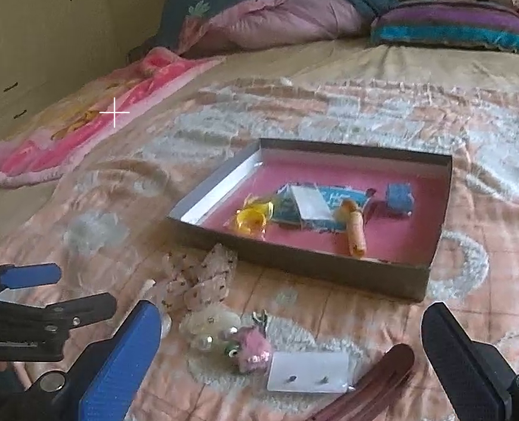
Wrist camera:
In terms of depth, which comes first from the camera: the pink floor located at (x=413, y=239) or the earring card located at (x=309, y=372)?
earring card

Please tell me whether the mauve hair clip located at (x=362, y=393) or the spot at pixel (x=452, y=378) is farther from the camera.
mauve hair clip located at (x=362, y=393)

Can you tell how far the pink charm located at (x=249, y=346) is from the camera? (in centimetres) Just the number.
28.2

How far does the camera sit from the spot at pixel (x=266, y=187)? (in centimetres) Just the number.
51.7

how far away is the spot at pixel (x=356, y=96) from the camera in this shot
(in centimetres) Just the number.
75.3

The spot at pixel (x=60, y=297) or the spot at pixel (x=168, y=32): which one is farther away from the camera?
spot at pixel (x=168, y=32)

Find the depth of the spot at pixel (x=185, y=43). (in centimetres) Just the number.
142.3

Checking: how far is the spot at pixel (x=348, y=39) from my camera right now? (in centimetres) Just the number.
133.7

